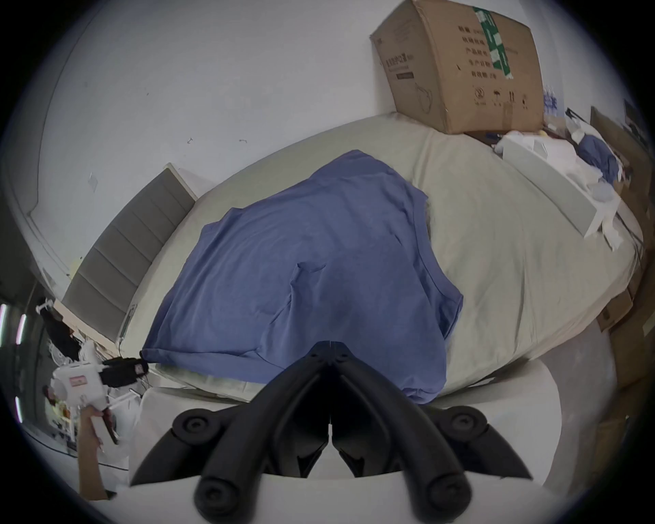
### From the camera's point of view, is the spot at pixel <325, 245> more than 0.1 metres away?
Yep

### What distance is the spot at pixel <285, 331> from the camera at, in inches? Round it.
9 inches

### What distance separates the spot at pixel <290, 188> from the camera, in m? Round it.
0.49 metres

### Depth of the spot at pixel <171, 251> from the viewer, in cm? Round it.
69 centimetres

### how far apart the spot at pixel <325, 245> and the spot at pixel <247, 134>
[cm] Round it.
111 centimetres

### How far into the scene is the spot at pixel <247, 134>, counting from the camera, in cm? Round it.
96 centimetres

